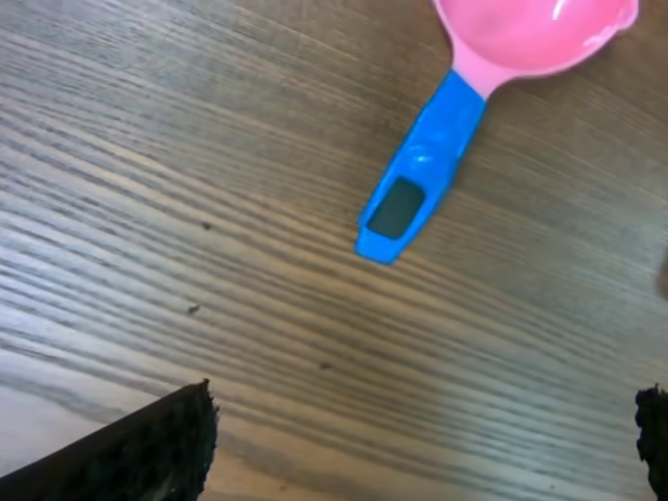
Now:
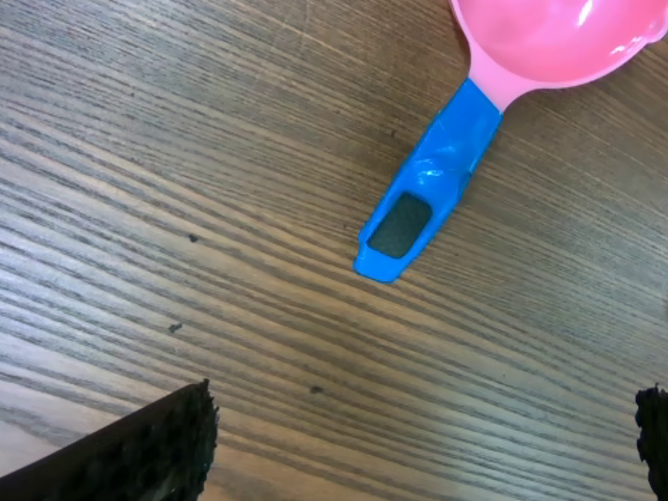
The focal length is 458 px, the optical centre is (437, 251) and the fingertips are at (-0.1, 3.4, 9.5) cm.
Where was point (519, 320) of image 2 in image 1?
[513, 296]
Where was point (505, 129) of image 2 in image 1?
[492, 116]
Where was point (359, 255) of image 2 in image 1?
[359, 237]
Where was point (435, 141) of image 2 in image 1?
[425, 129]
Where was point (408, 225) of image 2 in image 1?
[404, 209]
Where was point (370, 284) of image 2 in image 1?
[371, 265]
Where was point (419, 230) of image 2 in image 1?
[414, 212]
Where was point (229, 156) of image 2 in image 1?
[238, 150]
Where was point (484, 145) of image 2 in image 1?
[471, 131]
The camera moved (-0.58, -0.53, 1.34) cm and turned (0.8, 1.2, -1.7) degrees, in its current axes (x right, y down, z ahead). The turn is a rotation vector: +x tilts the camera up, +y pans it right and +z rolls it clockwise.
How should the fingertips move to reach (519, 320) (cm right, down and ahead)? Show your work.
In image 1: (513, 296)
Lens distortion: small
Without the rotation = (513, 296) rotated by (-0.8, -1.2, 1.7) degrees = (502, 304)
Parallax in x = 502 - 519 = -17 px
Pixels from centre = 502 - 437 = 65 px
Depth = (focal length * move right - pixels from centre * move ahead) / parallax = (458 * (-0.58) - 65 * 1.34) / (-17) = (-265.64 - 87.1) / (-17) = -352.74 / (-17) = 20.7 cm
Right of the camera = (x - centre x) * depth / focal length = (519 - 437) * 20.7 / 458 = 3.7 cm
Down from the camera = (y - centre y) * depth / focal length = (320 - 251) * 20.7 / 458 = 3.1 cm
Offset = (right, down, depth) - fingertips = (3.7, 3.1, 20.7) - (-0.1, 3.4, 9.5) = (3.8, -0.3, 11.2) cm
Between the fingers? no
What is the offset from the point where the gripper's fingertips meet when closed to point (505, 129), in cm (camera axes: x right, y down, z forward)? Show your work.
In image 1: (492, 116)
Lens distortion: small
Without the rotation = (492, 116) rotated by (-0.8, -1.2, 1.7) degrees = (486, 125)
Parallax in x = 486 - 505 = -19 px
Pixels from centre = 486 - 437 = 49 px
Depth = (focal length * move right - pixels from centre * move ahead) / parallax = (458 * (-0.58) - 49 * 1.34) / (-19) = (-265.64 - 65.66) / (-19) = -331.3 / (-19) = 17.4 cm
Right of the camera = (x - centre x) * depth / focal length = (505 - 437) * 17.4 / 458 = 2.6 cm
Down from the camera = (y - centre y) * depth / focal length = (129 - 251) * 17.4 / 458 = -4.6 cm
Offset = (right, down, depth) - fingertips = (2.6, -4.6, 17.4) - (-0.1, 3.4, 9.5) = (2.7, -8.0, 7.9) cm
Between the fingers? no
